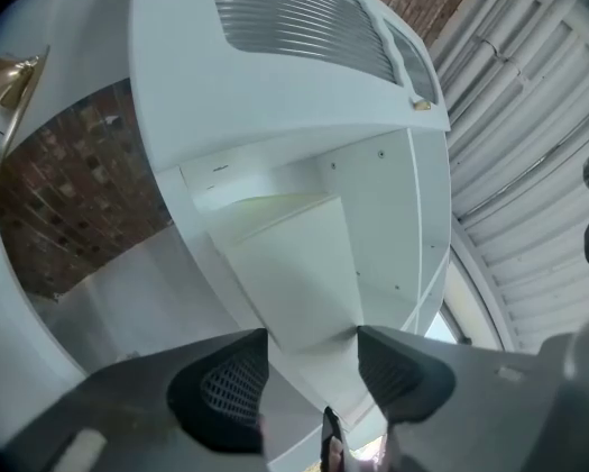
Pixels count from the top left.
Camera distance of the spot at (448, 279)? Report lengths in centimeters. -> 106.9 centimeters
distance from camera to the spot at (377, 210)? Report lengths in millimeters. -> 317 millimeters
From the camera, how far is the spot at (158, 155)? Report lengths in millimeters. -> 67 millimeters
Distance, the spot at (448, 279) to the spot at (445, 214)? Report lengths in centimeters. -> 111.3 centimeters
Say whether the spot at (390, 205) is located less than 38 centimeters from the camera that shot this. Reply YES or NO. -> YES
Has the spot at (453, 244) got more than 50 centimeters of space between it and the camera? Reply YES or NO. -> YES
